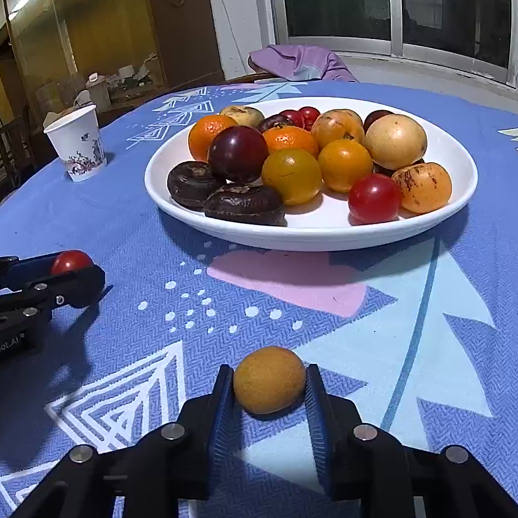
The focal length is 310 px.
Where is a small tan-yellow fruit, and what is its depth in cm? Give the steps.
Pixel: (270, 379)
Edge pixels: (255, 351), (283, 410)
Size in the image = √((283 − 255)² + (410 − 351)²) = 65 px
True size ≈ 2.5 cm
Depth = focal length × true size / size in the image = 310 × 2.5 / 65 = 11.9 cm
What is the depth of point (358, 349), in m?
0.136
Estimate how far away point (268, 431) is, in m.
0.117
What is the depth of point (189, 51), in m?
0.965
